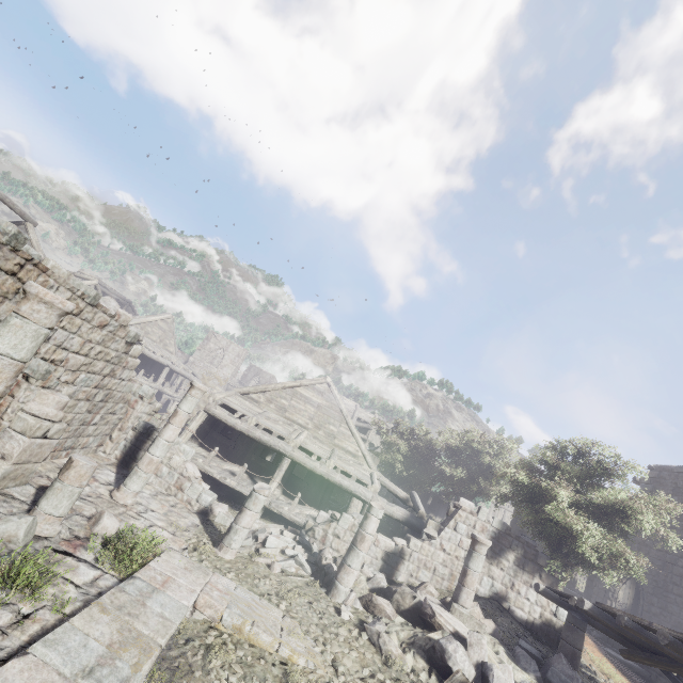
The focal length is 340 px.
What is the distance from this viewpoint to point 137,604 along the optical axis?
18.6 feet

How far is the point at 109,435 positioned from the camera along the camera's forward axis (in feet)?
41.2

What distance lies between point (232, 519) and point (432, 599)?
287 inches

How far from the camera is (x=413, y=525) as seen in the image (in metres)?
14.8

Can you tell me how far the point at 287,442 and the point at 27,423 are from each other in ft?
31.6

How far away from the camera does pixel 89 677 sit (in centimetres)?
402

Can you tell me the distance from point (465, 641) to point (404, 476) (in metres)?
21.1

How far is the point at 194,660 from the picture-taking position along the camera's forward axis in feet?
19.3

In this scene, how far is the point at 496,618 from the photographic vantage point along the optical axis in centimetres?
1089

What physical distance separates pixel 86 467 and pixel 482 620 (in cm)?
1165

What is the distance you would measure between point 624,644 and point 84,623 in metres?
15.1

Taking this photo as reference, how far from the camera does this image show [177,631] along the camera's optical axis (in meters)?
6.34

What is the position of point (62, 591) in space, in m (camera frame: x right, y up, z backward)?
(-4.57, -4.10, -5.60)

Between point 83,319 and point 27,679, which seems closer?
point 27,679

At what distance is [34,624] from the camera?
471cm

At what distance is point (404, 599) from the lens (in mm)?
9938

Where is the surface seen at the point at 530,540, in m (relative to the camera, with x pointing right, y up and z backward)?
(7.42, -7.80, -13.38)

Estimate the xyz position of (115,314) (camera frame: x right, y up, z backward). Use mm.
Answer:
(-6372, 768, -9641)

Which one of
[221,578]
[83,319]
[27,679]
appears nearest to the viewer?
[27,679]

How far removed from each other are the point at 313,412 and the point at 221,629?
11.8 metres

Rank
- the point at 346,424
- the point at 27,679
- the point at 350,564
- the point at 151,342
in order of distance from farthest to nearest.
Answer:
the point at 151,342
the point at 346,424
the point at 350,564
the point at 27,679

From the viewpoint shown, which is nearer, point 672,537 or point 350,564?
point 350,564

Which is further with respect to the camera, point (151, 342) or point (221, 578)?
point (151, 342)
